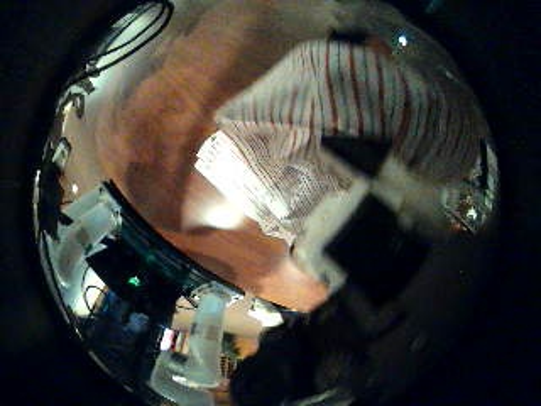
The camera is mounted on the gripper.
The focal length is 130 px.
What depth would a depth sensor at the camera report for pixel [181, 242]? Reply in plain English.
=> Pixel [181, 242] appears at a camera distance of 198 millimeters.
In this picture, how far from the camera is pixel [303, 286]? Reply in plain English.
=> The distance from the camera to pixel [303, 286] comes out to 256 millimeters.
How far into the scene is pixel [218, 305], counting from the camera? Reply in plain English.
=> Along the camera's viewing axis, pixel [218, 305] is 317 millimeters out.
Estimate depth: pixel [222, 195]. Reply in plain English.
=> The photo places pixel [222, 195] at a depth of 163 millimeters.
How far back from the lens is pixel [186, 129]? Reply in plain English.
=> Pixel [186, 129] lies at roughly 128 millimeters from the camera.
Can you tell how far pixel [218, 129] is from the camera? Reply in plain English.
=> Seen from the camera, pixel [218, 129] lies at a depth of 129 millimeters.
Depth reading at pixel [200, 242]? Reply in plain English.
=> The photo places pixel [200, 242] at a depth of 197 millimeters.
